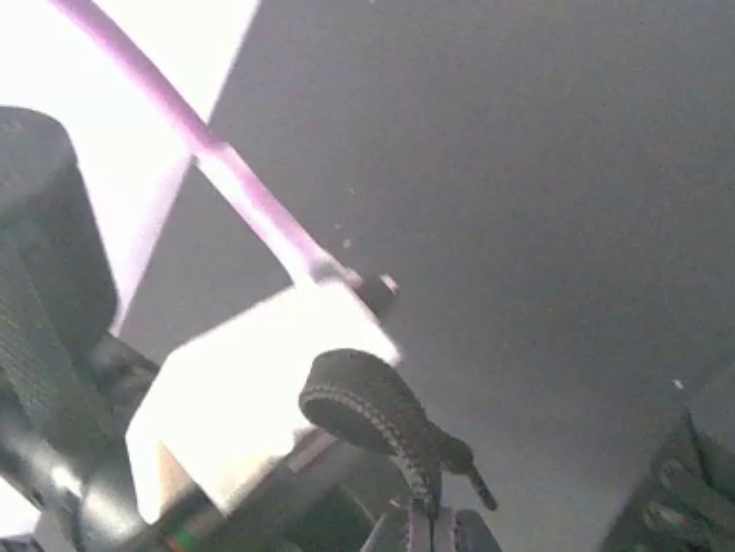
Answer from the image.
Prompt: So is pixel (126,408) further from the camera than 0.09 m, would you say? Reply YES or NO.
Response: YES

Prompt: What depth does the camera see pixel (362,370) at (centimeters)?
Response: Its depth is about 10.9 cm.

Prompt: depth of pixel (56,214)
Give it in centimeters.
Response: About 19.1 cm from the camera.

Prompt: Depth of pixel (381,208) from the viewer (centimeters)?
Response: 50.7 cm from the camera.

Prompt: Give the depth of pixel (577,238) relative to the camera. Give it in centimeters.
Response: Maybe 38.5 cm.

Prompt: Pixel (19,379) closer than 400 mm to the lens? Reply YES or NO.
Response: YES

